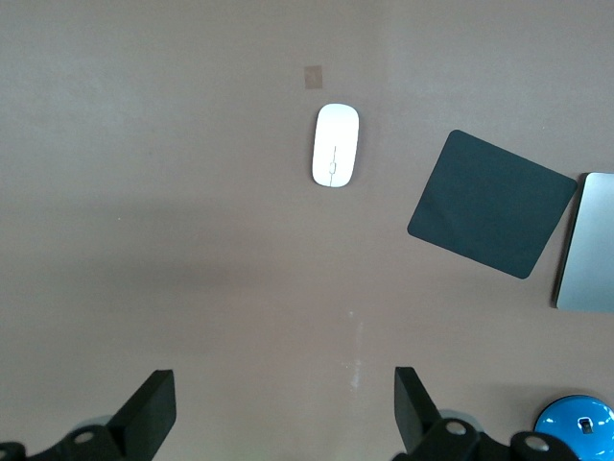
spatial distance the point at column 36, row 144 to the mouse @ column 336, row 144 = 42.2 cm
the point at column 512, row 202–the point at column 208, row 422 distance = 59.8 cm
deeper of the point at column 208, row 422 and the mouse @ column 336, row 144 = the point at column 208, row 422
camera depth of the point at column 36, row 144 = 52.1 cm
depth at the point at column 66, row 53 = 49.4 cm
